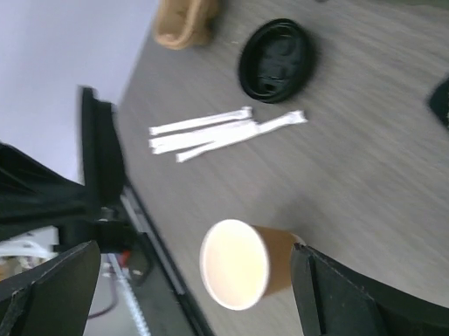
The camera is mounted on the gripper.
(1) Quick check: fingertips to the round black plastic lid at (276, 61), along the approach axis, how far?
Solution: 30.0 centimetres
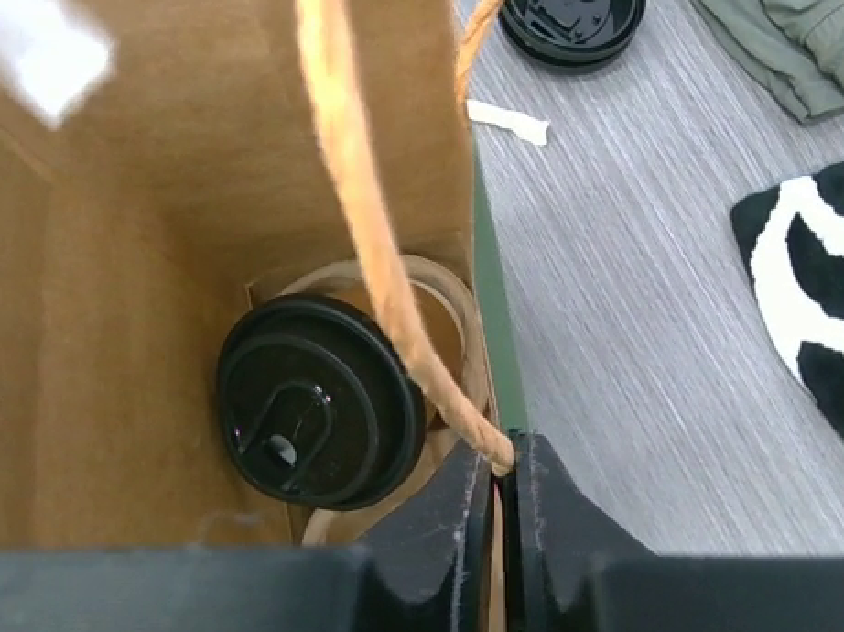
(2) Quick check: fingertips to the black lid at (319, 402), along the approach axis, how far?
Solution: 7.8 centimetres
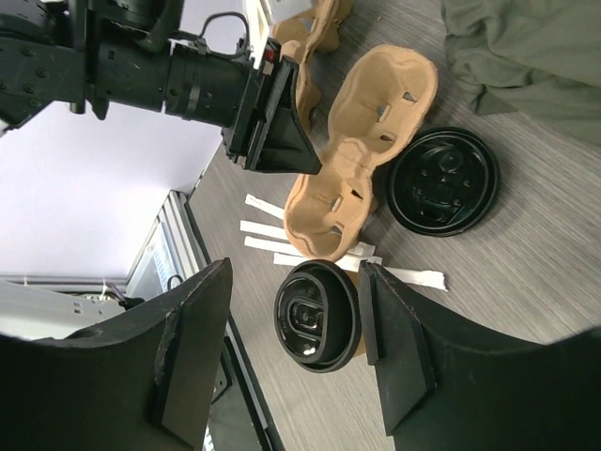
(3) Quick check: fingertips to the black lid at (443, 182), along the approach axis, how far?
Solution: 14.3 centimetres
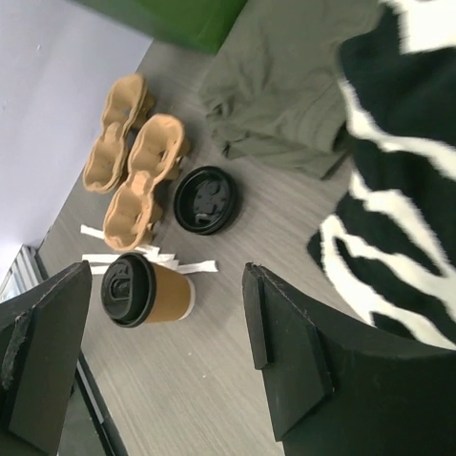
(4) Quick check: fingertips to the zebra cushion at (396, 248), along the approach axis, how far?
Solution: 7.1 centimetres
